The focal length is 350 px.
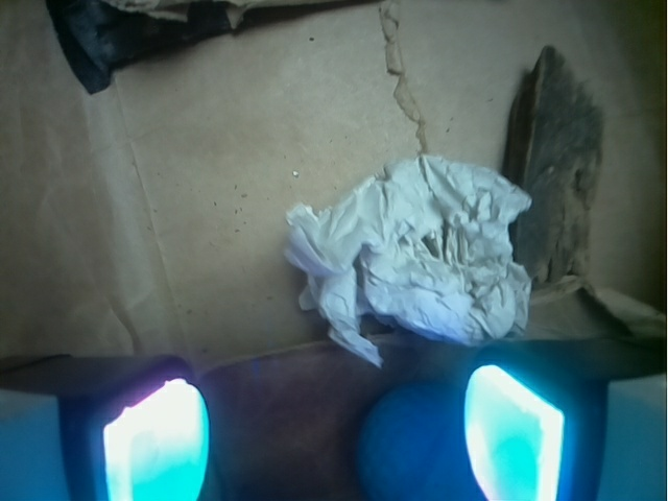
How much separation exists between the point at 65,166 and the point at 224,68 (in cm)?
6.1

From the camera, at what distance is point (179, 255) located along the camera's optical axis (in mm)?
111

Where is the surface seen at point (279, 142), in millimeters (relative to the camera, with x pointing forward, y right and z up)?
(107, -12, 35)

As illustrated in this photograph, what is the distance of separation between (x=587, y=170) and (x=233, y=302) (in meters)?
0.109

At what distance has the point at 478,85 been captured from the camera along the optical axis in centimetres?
10.2

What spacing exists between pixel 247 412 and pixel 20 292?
8.8cm

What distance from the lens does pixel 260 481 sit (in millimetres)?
108

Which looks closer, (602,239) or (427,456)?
(427,456)

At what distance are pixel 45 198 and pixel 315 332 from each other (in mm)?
99

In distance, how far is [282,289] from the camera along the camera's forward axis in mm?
110

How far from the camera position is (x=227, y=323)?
4.39 inches

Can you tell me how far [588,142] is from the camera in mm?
86

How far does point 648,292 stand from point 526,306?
0.052 metres

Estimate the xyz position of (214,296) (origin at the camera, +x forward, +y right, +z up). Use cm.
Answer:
(11.1, -3.3, -1.3)

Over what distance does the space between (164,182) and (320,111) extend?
0.179 ft

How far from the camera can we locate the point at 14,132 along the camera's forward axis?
0.344 ft

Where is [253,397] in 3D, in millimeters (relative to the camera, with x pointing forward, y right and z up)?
(103, -19, -43)

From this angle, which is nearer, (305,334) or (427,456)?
(427,456)

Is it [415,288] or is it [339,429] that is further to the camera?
[339,429]

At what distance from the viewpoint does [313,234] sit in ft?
0.236

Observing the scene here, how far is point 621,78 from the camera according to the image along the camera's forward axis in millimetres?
96
